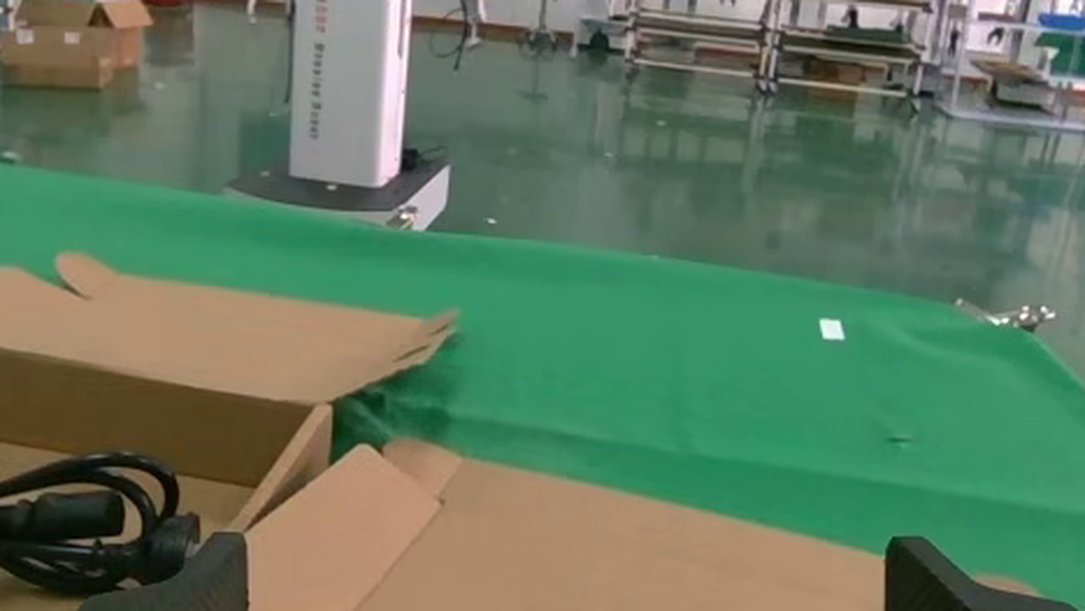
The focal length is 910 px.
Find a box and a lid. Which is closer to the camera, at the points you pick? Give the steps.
Box: pixel (66, 45), depth ≈ 485.1 cm
Lid: pixel (242, 342), depth ≈ 57.9 cm
Compare the depths: 57.9 < 485.1
Closer to the camera: lid
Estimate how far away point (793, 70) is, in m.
6.007
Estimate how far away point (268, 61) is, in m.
5.679
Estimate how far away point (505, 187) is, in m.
3.685
